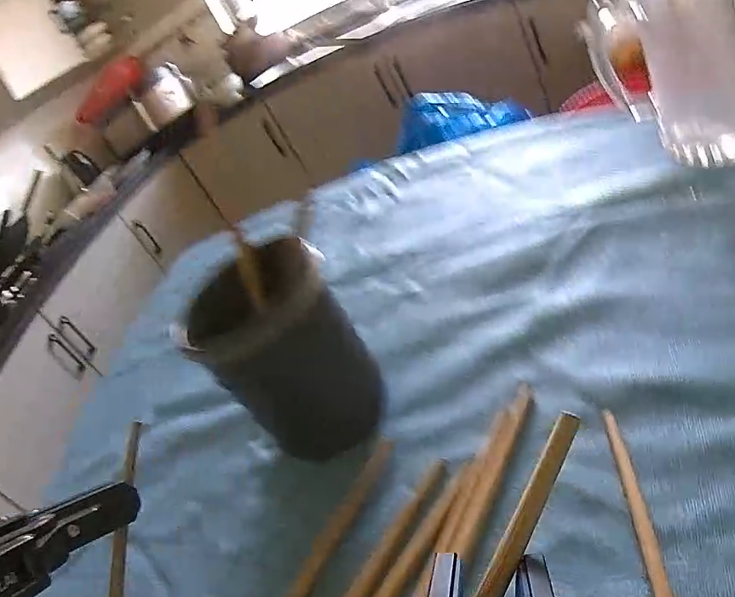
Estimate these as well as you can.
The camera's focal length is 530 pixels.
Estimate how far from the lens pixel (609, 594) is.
Around 15.7 centimeters.
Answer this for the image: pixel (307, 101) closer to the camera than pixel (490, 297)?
No.
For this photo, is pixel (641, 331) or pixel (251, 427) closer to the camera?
Pixel (641, 331), it seems.
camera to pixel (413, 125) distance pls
It's roughly 95.4 centimeters from the lens.
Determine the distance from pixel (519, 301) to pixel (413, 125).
They're about 72.5 centimeters apart.
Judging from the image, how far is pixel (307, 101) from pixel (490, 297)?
Best guess: 130.7 centimeters.
